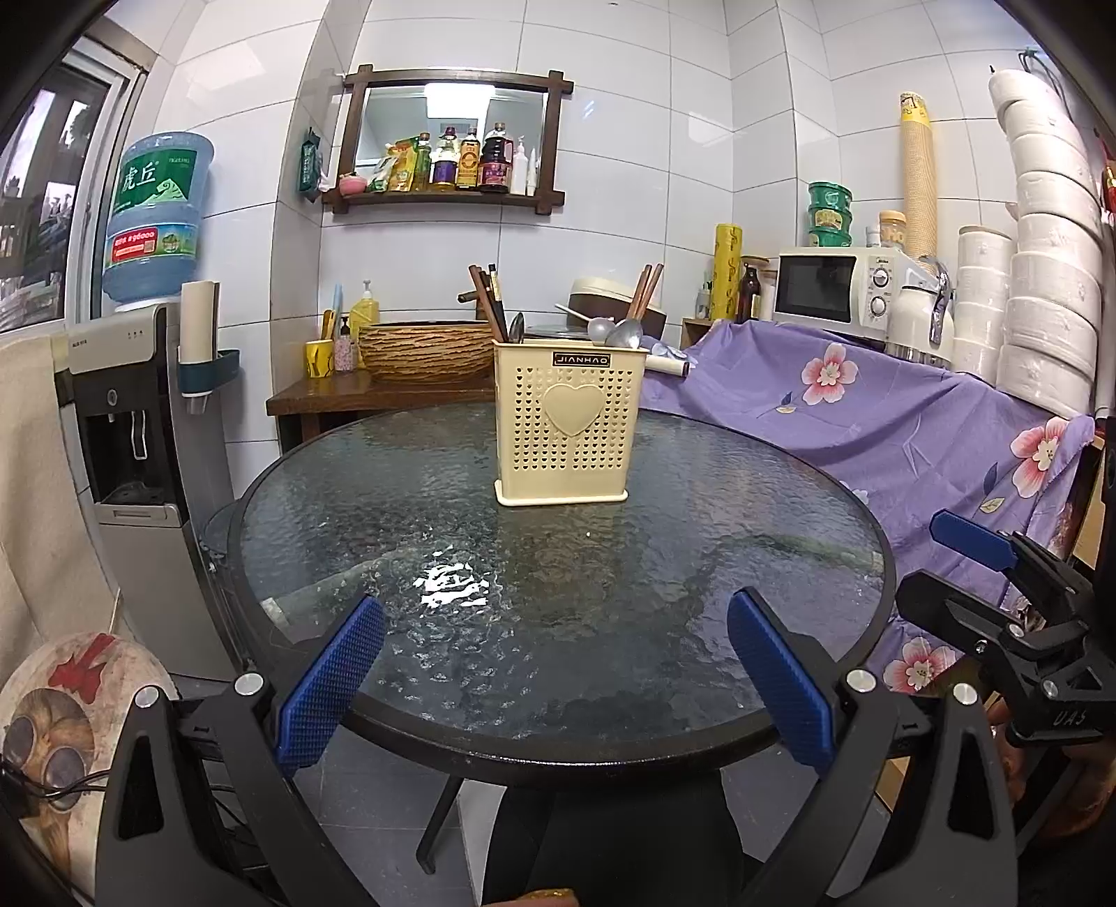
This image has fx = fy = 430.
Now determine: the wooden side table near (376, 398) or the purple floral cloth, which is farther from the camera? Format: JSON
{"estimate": "wooden side table"}

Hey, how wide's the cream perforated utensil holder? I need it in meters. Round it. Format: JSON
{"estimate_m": 0.13}

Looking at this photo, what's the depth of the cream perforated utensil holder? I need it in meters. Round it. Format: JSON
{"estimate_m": 0.39}

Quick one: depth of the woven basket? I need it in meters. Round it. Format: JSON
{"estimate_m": 0.91}

